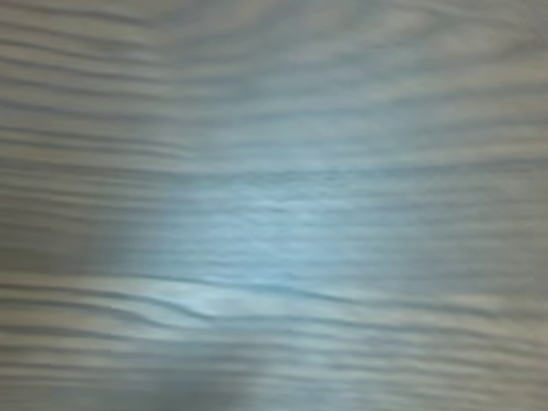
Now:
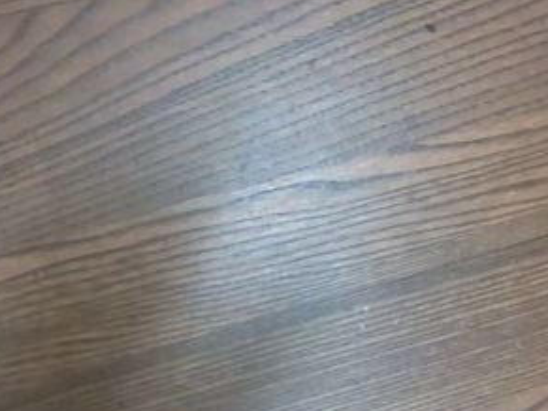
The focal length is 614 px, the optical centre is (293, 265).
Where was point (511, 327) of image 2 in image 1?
out of view
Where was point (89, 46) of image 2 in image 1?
[422, 70]
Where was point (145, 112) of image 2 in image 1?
[458, 172]
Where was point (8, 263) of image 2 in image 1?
[236, 297]
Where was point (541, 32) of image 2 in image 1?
out of view
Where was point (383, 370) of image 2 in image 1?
out of view
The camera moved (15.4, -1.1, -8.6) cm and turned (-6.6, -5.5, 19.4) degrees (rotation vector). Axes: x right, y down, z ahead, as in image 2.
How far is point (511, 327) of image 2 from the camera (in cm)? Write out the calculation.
Match in image 1: out of view, so can't triangulate
Estimated depth ~ 36.9 cm
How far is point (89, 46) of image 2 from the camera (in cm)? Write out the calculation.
Match in image 1: (422, 70)
Lens distortion: small
Without the rotation = (422, 70) rotated by (6.6, 5.5, -19.4) degrees = (401, -60)
Parallax in x = 401 - 89 = 312 px
Pixels from centre = 401 - 293 = 108 px
Depth = (focal length * move right - pixels from centre * move ahead) / parallax = (614 * 15.4 - 108 * (-8.6)) / 312 = (9455.6 - (-928.8)) / 312 = 10384.4 / 312 = 33.3 cm
